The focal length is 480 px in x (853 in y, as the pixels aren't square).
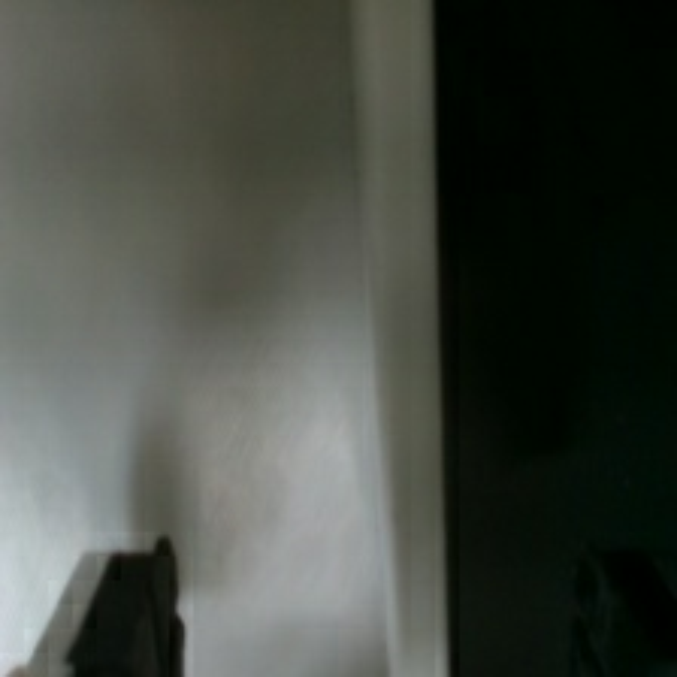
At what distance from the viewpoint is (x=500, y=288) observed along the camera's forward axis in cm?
7.8

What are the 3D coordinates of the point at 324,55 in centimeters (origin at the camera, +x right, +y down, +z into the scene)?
(-0.3, -2.5, 7.7)

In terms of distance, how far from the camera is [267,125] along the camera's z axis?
78mm

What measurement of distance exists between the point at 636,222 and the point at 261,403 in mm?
66

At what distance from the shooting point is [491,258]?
7.6 centimetres

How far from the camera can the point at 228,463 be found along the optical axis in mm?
89

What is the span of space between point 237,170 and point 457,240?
1.44 inches

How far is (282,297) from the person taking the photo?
0.084 meters

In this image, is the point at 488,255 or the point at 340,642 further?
the point at 340,642

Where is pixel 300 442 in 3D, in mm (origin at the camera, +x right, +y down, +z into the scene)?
(-8, 12, 90)

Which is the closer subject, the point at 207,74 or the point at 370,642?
the point at 207,74

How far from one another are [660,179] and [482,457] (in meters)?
0.038

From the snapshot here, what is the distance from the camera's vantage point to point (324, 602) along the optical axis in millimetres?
96

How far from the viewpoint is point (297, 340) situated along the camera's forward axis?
3.39 inches

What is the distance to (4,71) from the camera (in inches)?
2.89

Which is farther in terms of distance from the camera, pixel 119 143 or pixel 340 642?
pixel 340 642

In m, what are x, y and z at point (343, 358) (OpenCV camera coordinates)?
(0.000, 0.003, 0.087)

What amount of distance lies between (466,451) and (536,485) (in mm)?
13

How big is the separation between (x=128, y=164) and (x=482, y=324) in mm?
59

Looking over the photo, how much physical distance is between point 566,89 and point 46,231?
0.274 ft

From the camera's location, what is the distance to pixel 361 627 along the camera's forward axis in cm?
9.8
